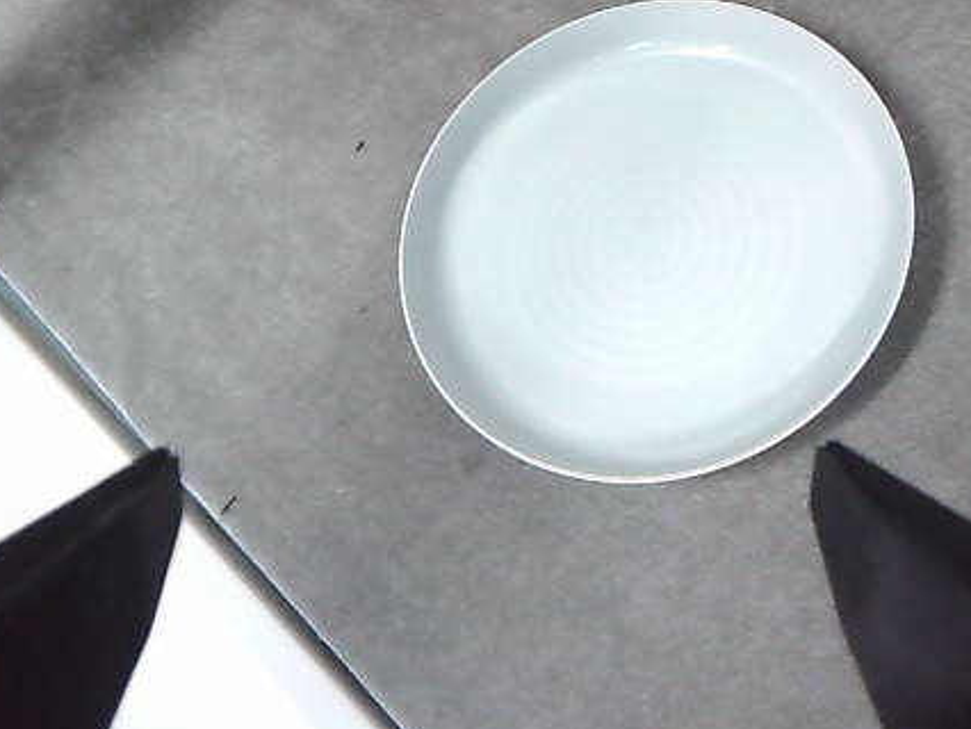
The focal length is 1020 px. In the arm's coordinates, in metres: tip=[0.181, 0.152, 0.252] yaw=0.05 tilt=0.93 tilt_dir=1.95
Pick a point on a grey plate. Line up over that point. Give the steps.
Grey plate: pixel (655, 235)
Going straight down, the gripper lands at: (796, 667)
Offset right in the image ~ -0.029 m
Offset up in the image ~ 0.145 m
Image right, in the arm's axes = (cos(yaw), sin(yaw)) = (cos(0.05), sin(0.05)) = (0.999, 0.050)
Image up, in the arm's axes = (-sin(yaw), cos(yaw)) = (-0.050, 0.999)
Move = offset right * image right + offset up * image up = -0.029 * (0.999, 0.050) + 0.145 * (-0.050, 0.999) = (-0.036, 0.143) m
Goal = tip + move = (0.181, 0.152) + (-0.036, 0.143) = (0.145, 0.295) m
Length of the move = sqrt((-0.036)**2 + 0.143**2) = 0.147 m
Lined up before moving (within 0.02 m)? 0.147 >= 0.02, so no
